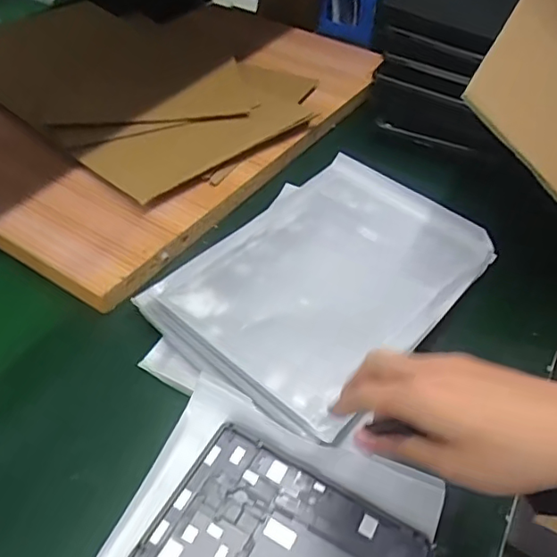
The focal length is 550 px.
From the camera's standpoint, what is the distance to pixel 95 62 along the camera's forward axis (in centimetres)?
91.3

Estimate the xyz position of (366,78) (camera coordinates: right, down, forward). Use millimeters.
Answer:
(119, -270, 741)

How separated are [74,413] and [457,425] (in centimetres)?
28.5

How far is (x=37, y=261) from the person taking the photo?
0.510 meters

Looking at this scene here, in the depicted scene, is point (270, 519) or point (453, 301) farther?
point (453, 301)

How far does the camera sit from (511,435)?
0.275 metres

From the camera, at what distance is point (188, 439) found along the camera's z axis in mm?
409

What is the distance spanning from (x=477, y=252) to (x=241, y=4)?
2.844 feet

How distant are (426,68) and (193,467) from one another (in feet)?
1.688

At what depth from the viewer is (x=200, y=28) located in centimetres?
90.1

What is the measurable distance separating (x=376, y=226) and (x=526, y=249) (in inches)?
8.14

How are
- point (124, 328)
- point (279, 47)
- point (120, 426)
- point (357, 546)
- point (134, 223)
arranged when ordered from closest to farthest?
point (357, 546)
point (120, 426)
point (124, 328)
point (134, 223)
point (279, 47)

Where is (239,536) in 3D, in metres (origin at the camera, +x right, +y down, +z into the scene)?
(-0.026, 0.172, 0.365)

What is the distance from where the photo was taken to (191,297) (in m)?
0.466

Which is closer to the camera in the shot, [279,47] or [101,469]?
[101,469]

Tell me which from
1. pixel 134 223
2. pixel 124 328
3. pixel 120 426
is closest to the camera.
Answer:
pixel 120 426

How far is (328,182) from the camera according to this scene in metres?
0.605

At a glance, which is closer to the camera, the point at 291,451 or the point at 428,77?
the point at 291,451

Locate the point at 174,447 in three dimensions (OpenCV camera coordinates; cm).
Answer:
(-7.7, 12.6, 40.6)

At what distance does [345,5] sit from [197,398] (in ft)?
2.665

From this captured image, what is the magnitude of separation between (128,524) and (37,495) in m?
0.067

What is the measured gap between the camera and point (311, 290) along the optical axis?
48.4cm

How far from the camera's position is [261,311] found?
1.521 ft
